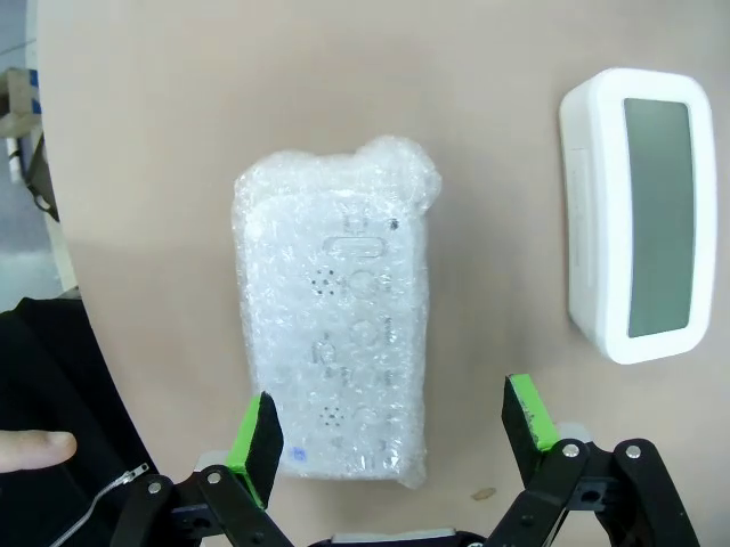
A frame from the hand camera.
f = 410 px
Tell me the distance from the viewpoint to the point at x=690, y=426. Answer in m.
0.220 meters.
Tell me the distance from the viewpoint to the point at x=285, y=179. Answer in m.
0.164 meters.
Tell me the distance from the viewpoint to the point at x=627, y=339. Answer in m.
0.163 meters.
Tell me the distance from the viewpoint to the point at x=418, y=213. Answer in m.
0.166 meters.
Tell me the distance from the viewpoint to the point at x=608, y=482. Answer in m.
0.082 meters.
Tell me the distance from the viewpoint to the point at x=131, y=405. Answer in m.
0.262 meters.
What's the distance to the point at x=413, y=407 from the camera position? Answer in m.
0.181 meters.
